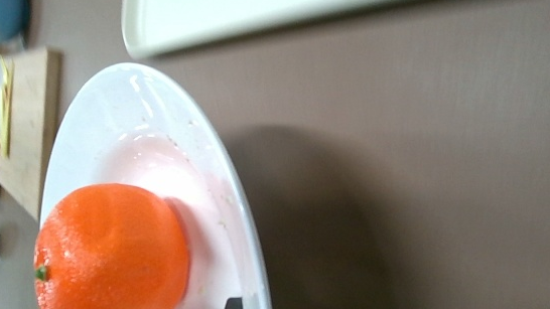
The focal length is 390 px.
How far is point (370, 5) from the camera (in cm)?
17.8
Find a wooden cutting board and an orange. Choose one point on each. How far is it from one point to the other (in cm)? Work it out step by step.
Wooden cutting board: pixel (37, 68), depth ~ 57.5 cm
Orange: pixel (111, 253), depth ~ 15.8 cm
Offset across the image ~ 35.3 cm
Depth offset = 57.5 - 15.8 = 41.7 cm
Distance = sqrt(offset across the image**2 + depth offset**2) = sqrt(35.3**2 + 41.7**2) = 54.6 cm
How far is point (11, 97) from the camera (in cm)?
71.2
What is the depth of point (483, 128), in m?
0.144
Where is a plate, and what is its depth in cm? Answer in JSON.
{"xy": [133, 129], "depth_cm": 19.8}
